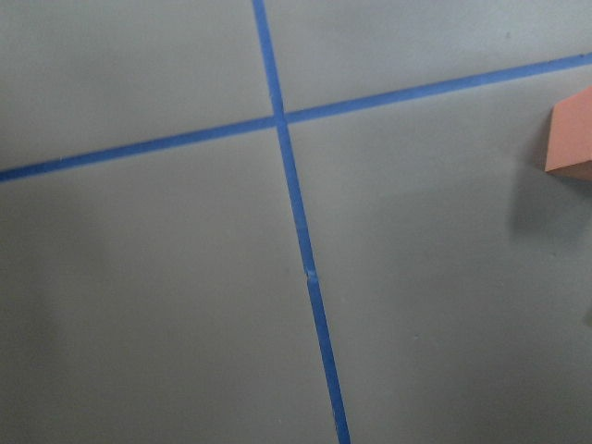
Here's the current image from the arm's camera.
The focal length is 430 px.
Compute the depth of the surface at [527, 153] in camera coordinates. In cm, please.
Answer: About 37.0 cm.
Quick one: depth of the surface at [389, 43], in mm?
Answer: Approximately 370 mm.
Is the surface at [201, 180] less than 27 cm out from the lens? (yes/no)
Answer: no
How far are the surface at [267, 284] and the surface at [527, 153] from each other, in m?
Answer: I'd say 0.251 m.
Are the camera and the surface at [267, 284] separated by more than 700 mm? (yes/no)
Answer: no
